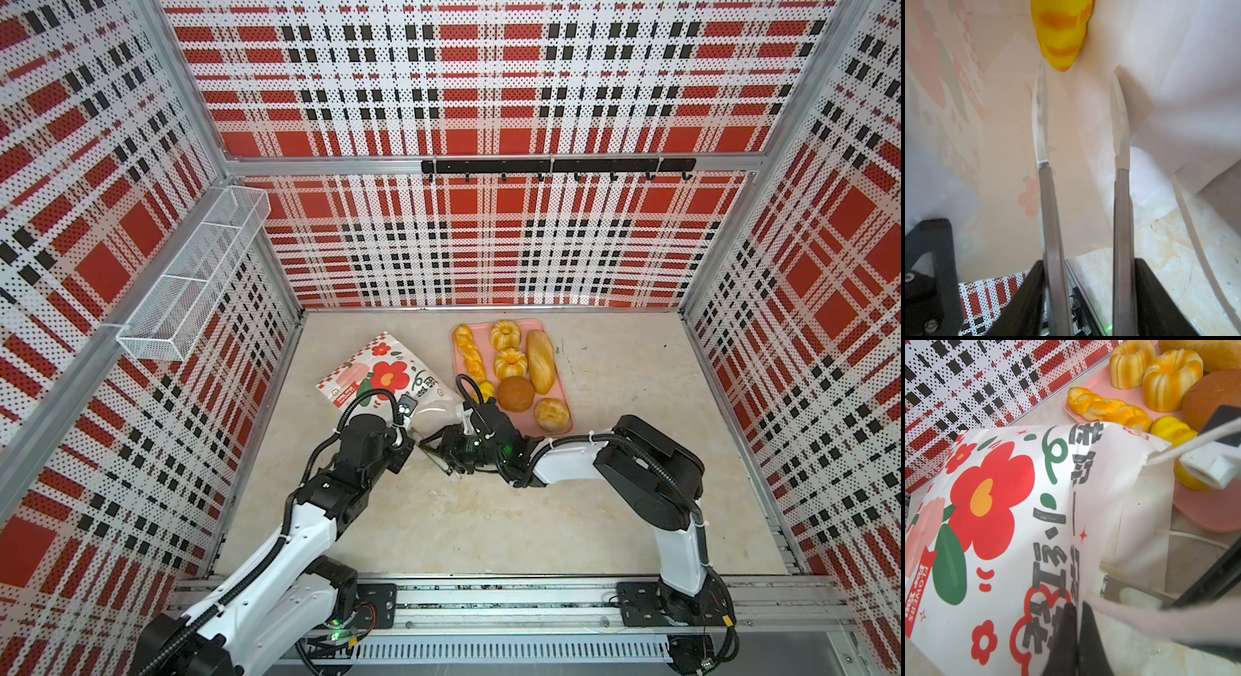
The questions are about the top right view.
how far apart the paper bag at (1193, 58) and point (1189, 262)
A. 5.9 cm B. 22.8 cm C. 45.0 cm D. 11.6 cm
D.
I'm wondering how far point (947, 296) is from point (1060, 291).
A. 9.2 cm B. 6.2 cm
A.
Give the depth of the paper bag at (1193, 58) relative to the camera.
A. 2.2 cm B. 17.8 cm C. 4.4 cm D. 8.8 cm
D.
Using depth, how far is point (1119, 219) from point (1200, 316)?
A. 25.9 cm B. 41.9 cm C. 9.9 cm D. 16.0 cm
C.
